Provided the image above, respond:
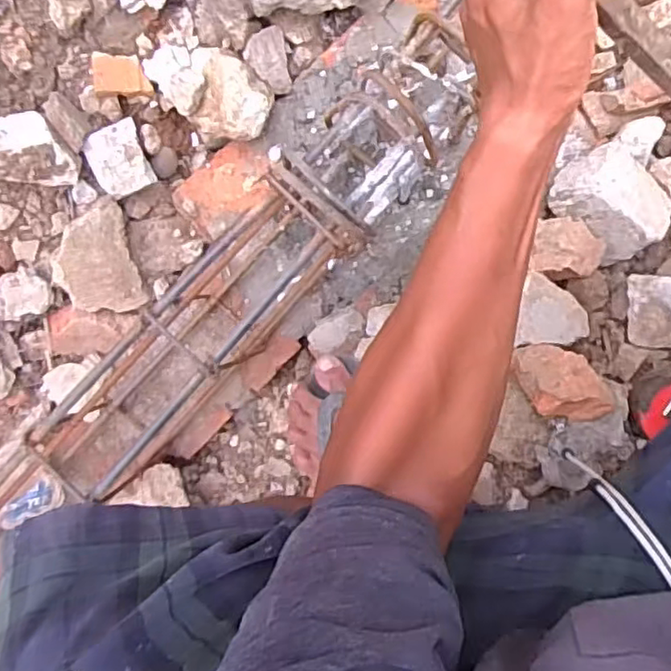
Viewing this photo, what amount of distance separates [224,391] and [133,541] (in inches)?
15.09

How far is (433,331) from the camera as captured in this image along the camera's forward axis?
34.7 centimetres

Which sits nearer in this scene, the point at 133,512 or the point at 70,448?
the point at 133,512

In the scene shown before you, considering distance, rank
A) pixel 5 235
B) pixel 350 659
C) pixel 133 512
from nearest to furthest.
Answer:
1. pixel 350 659
2. pixel 133 512
3. pixel 5 235

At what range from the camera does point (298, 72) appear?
2.318ft

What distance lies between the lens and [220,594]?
1.085 ft

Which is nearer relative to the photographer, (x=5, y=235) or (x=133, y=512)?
(x=133, y=512)

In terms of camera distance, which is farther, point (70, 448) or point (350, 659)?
point (70, 448)

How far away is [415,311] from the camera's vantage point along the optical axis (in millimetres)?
356

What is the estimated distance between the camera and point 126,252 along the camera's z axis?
2.276ft

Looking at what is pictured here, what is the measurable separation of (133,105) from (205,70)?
90 millimetres

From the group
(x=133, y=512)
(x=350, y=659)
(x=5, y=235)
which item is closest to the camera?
(x=350, y=659)

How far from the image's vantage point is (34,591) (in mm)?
312

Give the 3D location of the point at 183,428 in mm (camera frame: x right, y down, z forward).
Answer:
(-170, 97, 728)

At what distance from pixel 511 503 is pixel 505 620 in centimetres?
28.4

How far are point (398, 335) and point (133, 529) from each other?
6.92 inches

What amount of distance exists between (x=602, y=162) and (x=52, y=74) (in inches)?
22.36

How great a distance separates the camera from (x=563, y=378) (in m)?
0.613

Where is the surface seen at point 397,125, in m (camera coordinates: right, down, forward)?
(0.052, -0.178, 0.521)

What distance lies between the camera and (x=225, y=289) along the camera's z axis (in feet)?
2.369

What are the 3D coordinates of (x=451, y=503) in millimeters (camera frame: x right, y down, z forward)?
(63, 89, 366)

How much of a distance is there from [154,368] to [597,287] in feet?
1.618

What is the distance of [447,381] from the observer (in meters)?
0.351
